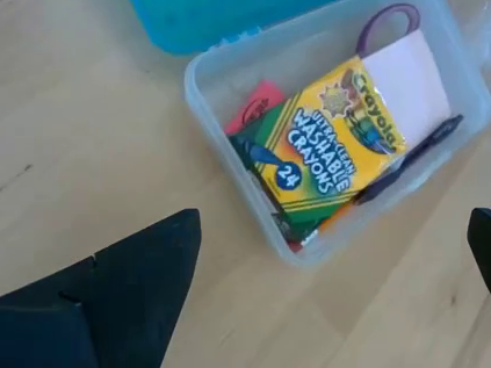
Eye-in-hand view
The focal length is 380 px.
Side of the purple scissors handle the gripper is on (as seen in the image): left
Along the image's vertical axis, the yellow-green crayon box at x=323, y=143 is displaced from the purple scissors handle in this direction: down.
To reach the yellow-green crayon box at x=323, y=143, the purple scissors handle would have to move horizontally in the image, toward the left.
